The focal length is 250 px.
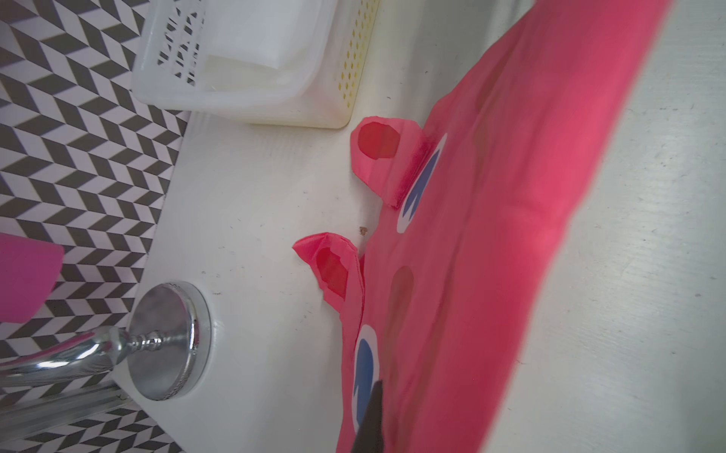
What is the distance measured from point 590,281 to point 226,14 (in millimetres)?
436

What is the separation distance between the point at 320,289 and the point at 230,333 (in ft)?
0.482

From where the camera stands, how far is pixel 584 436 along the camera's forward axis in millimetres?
189

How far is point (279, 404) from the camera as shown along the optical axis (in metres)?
0.289

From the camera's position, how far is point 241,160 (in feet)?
1.156

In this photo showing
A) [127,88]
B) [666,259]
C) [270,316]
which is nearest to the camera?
[666,259]

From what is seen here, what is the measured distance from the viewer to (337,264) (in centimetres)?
25.6

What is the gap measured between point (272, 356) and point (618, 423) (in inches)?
12.58

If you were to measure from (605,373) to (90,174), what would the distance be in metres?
0.629

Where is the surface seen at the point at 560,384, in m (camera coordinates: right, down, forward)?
(0.147, 0.112, 0.197)

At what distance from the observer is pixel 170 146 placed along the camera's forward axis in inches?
16.96

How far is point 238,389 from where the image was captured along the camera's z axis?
314 millimetres

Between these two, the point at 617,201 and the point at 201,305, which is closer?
the point at 617,201

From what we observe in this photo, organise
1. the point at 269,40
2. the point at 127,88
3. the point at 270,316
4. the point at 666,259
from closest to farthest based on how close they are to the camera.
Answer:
1. the point at 666,259
2. the point at 269,40
3. the point at 270,316
4. the point at 127,88

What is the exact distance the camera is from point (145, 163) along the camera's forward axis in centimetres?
41.1

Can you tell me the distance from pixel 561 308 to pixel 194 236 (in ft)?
1.470

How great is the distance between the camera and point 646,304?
18.5cm

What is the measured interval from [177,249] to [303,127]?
0.266 metres

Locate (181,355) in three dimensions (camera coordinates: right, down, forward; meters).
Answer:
(-0.243, 0.149, 0.324)

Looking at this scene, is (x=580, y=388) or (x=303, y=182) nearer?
(x=580, y=388)

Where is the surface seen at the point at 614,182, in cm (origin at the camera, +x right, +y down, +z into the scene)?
(18.8, -3.6, 19.6)

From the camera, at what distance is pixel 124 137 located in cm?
38.6

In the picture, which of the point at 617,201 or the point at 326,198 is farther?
the point at 326,198
